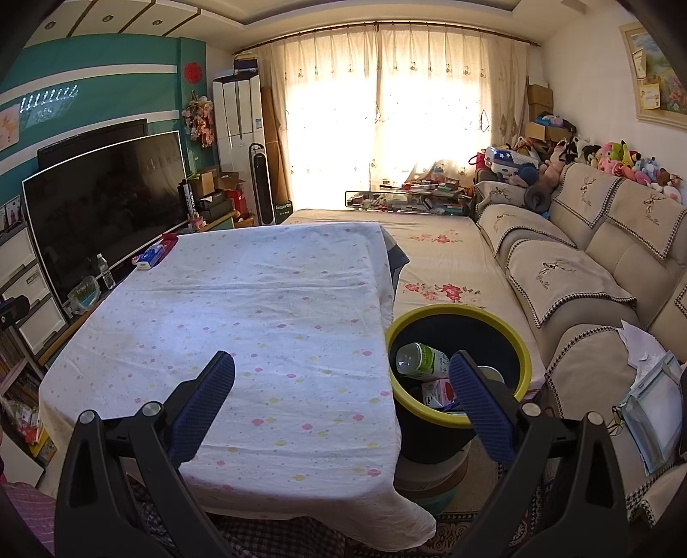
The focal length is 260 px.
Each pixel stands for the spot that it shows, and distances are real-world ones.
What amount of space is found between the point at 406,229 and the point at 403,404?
6.334ft

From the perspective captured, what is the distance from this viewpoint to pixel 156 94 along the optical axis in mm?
1501

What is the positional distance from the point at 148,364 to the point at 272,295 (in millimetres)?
224

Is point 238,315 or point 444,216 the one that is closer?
point 238,315

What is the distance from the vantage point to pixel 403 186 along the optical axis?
8.584 feet

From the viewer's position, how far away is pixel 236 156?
2.382m

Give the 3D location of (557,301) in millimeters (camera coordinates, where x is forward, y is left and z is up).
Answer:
(744, -816, -78)

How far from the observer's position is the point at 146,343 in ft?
1.044

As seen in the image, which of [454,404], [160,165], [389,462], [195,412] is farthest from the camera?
[160,165]

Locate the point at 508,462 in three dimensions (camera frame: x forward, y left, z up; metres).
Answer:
(0.051, -0.049, -0.053)

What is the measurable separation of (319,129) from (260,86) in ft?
2.974

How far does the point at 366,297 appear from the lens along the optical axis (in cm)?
39.6

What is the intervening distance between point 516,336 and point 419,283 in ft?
3.447

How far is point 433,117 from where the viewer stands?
226.5cm

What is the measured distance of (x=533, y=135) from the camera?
173.0cm

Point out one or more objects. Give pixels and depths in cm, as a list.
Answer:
- carton (438, 393): 38.6 cm
- bottle (419, 359): 37.4 cm
- yellow-rimmed bin (472, 332): 41.7 cm
- low flowered cushion (442, 266): 152.1 cm

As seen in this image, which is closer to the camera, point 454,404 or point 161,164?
point 454,404

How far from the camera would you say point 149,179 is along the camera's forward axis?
5.150 ft
